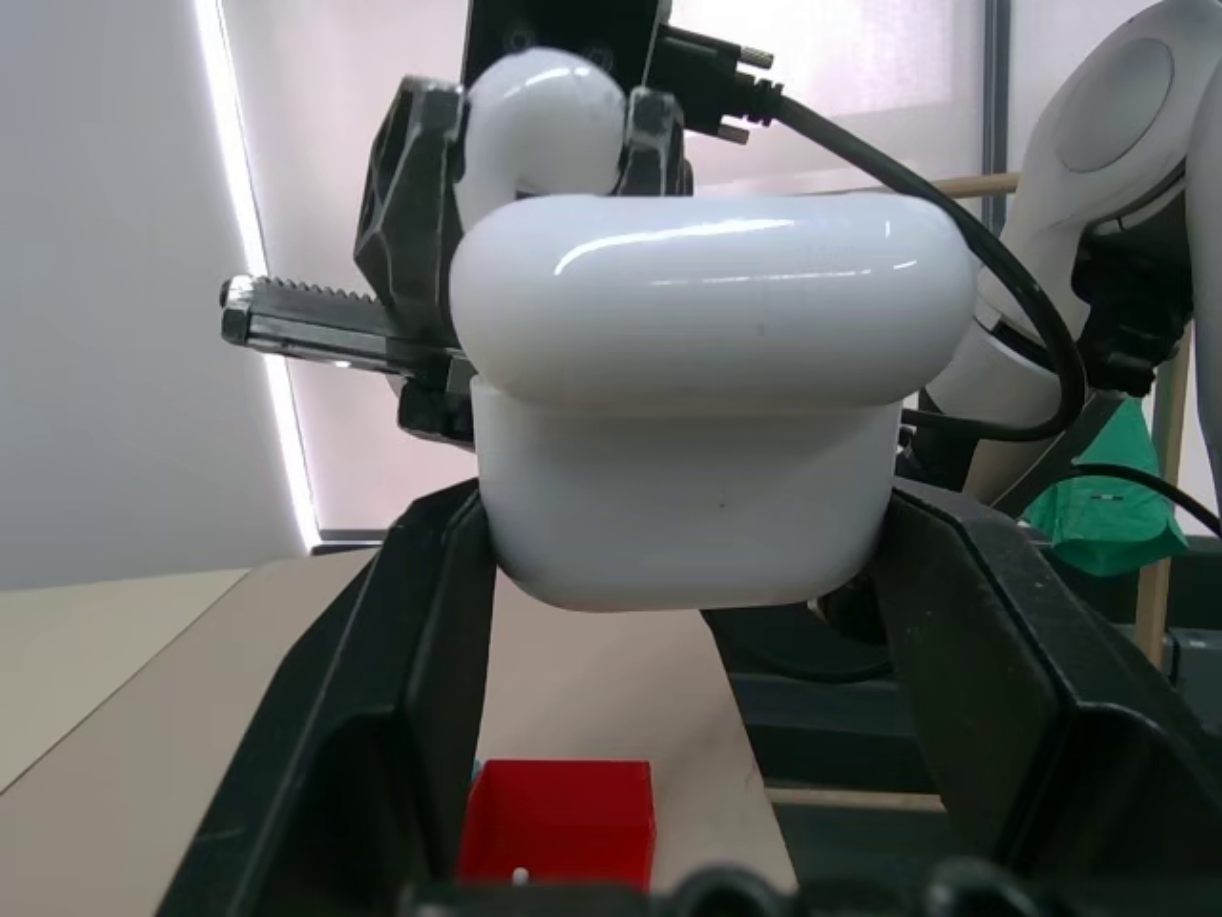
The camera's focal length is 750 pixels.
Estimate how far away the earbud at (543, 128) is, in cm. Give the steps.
True span ≈ 2.1 cm
Edge pixels: (463, 151), (625, 106)
Span in pixels = √((625 − 463)² + (151 − 106)²) = 168 px
Distance = focal length × true span / span in pixels = 750 × 2.1 / 168 = 9.4 cm
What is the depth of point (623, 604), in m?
0.091
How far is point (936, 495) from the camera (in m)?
0.084
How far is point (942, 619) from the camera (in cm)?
7.5
